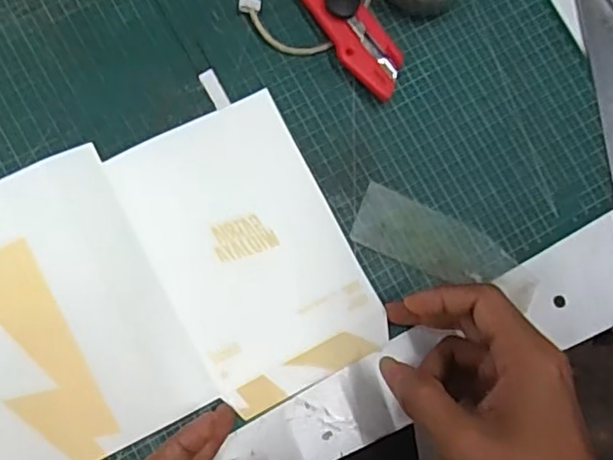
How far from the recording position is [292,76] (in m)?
0.390

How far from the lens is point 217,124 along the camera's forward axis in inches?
14.69

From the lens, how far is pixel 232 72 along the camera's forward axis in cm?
38.3

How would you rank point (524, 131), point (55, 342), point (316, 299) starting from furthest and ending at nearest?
point (524, 131) > point (316, 299) > point (55, 342)

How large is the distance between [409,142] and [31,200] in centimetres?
24.2

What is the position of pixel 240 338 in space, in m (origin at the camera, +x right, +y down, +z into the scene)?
(-0.041, 0.066, 0.342)

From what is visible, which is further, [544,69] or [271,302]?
[544,69]

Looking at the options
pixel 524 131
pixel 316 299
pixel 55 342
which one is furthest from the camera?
pixel 524 131

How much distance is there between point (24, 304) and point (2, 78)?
143 millimetres

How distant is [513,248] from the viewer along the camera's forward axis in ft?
1.288

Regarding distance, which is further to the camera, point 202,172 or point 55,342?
point 202,172

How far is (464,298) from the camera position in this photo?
0.315 metres

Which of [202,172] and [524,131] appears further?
[524,131]

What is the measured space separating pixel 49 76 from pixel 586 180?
1.176ft

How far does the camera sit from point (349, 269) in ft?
1.195

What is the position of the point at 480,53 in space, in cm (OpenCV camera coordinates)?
(11.6, -11.8, 42.2)

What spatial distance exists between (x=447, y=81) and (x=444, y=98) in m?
0.013

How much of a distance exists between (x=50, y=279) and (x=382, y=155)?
222 mm

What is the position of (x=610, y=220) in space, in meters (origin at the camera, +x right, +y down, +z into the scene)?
(0.201, -0.004, 0.412)

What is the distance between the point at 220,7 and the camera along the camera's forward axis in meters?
0.390

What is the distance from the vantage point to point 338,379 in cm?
35.5

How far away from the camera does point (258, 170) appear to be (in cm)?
36.7

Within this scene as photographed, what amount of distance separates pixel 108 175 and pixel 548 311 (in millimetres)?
294
